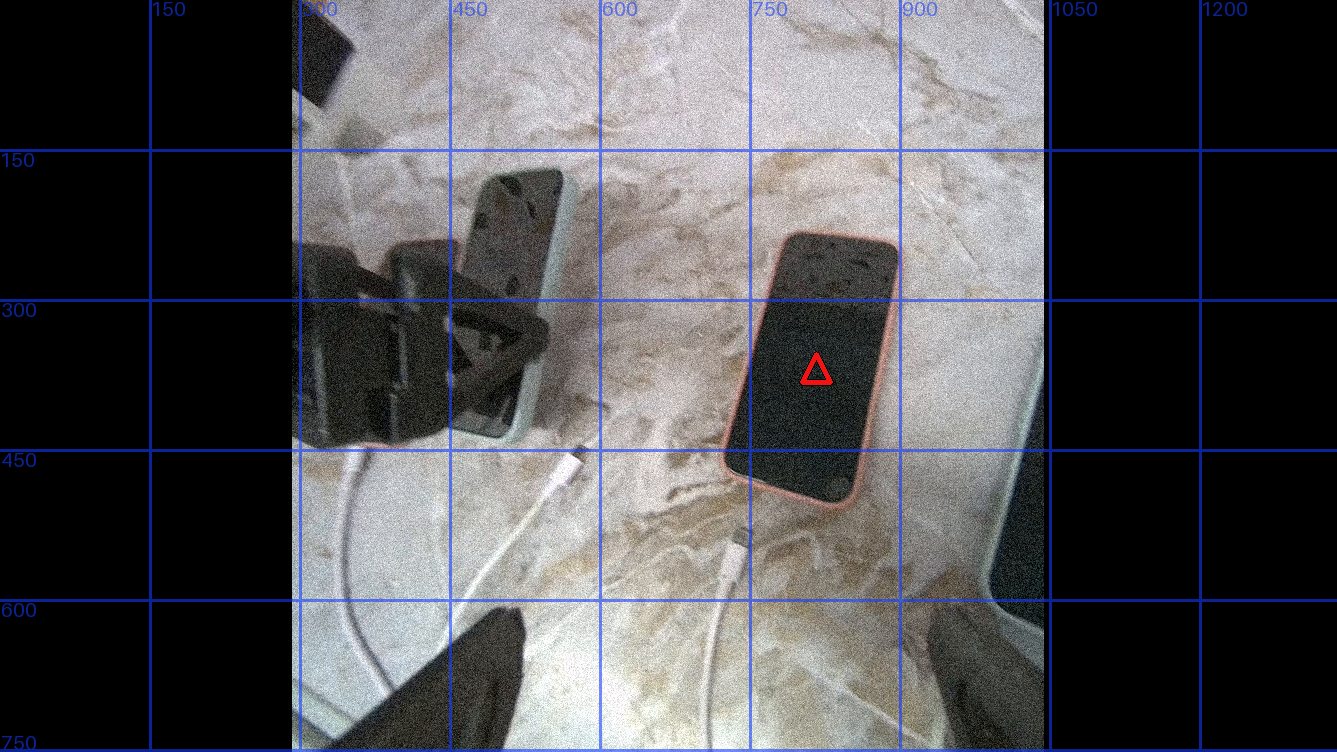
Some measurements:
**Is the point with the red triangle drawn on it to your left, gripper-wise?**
no

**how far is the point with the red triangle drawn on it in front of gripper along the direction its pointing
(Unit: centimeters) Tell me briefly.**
Roughly 15.5cm ahead of the tips.

